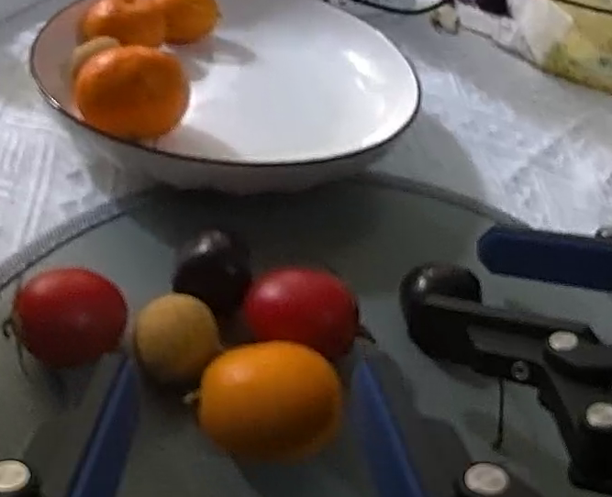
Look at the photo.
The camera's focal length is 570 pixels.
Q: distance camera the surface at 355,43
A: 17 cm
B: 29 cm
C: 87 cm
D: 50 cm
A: B
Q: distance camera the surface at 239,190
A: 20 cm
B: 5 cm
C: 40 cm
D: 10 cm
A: A
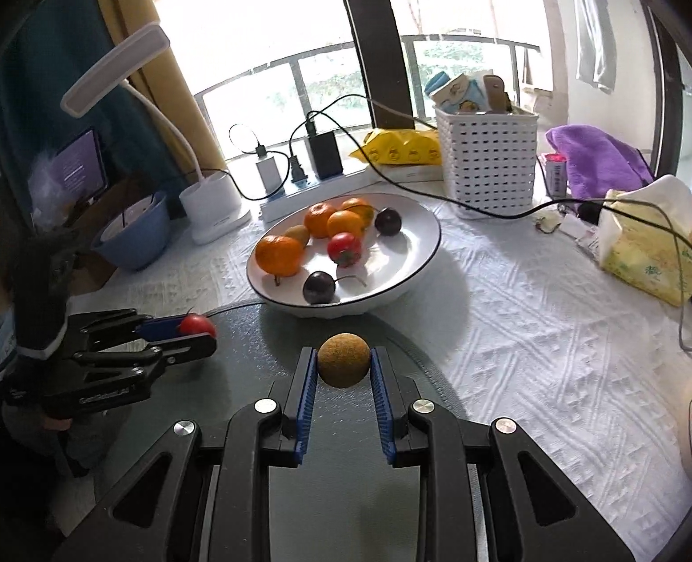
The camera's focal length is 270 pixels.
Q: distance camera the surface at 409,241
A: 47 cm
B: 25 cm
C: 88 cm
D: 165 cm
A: B
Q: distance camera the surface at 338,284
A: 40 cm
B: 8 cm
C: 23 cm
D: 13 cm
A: C
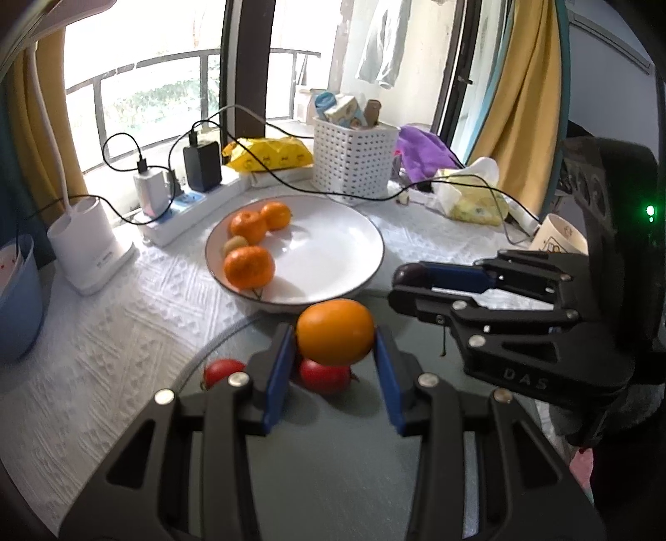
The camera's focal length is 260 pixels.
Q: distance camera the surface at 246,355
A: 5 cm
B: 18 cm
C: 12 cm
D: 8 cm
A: B
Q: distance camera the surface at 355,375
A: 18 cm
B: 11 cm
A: A
